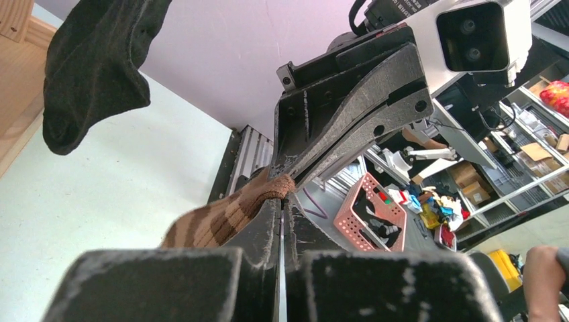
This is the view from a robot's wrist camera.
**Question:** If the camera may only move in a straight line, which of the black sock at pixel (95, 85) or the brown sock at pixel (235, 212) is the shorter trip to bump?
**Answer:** the brown sock

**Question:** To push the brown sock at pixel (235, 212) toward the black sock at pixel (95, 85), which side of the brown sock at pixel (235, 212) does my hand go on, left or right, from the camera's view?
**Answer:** right

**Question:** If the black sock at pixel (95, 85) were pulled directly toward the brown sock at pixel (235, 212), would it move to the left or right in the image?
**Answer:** right

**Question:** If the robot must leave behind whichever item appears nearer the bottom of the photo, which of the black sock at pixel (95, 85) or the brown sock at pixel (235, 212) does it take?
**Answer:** the black sock

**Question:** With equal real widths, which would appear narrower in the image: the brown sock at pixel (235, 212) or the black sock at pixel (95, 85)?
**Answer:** the black sock

